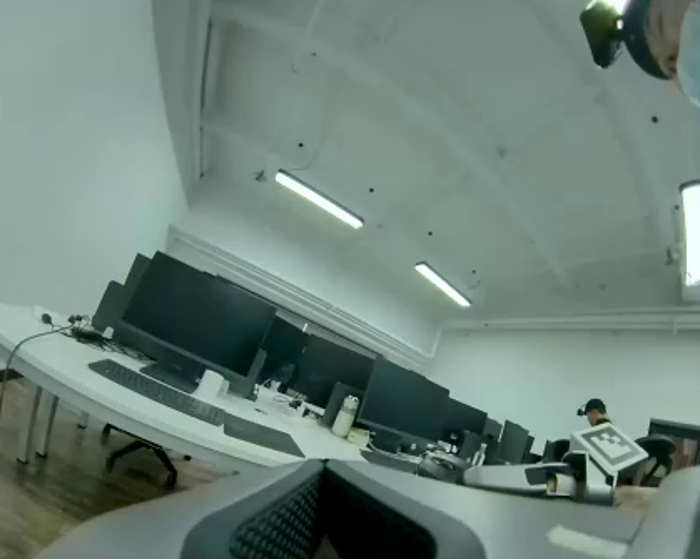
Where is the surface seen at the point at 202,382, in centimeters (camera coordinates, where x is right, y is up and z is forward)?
(-51.6, -34.8, 73.9)

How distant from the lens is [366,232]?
4.26 metres

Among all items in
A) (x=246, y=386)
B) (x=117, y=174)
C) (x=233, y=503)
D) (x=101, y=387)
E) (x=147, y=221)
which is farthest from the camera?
(x=147, y=221)

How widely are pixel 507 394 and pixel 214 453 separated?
4246 mm

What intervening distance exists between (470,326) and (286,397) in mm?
4122

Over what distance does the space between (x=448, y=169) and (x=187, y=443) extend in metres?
3.29

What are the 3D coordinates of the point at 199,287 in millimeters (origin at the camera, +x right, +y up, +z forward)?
(-567, -14, 866)

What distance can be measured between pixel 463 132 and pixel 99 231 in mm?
3428

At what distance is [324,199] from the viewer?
3050 mm

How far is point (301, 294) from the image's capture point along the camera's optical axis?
3980mm

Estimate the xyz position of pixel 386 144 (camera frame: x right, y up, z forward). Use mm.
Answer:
(434, 1564, 2860)

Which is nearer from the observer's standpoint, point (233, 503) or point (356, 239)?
point (233, 503)

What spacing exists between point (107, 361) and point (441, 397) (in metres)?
1.50

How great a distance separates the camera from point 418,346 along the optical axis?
4.75 meters

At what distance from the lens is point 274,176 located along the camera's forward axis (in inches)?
148.03

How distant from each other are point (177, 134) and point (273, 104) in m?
1.14

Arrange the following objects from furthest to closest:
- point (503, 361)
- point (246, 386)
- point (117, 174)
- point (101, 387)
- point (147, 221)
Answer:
point (503, 361)
point (147, 221)
point (117, 174)
point (246, 386)
point (101, 387)

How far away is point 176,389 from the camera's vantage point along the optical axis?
2.195 ft

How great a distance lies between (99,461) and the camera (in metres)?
0.77

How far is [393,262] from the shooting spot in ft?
15.43

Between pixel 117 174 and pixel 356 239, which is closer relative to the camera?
pixel 117 174

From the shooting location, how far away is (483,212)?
312.9cm

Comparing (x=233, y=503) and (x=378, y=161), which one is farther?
(x=378, y=161)
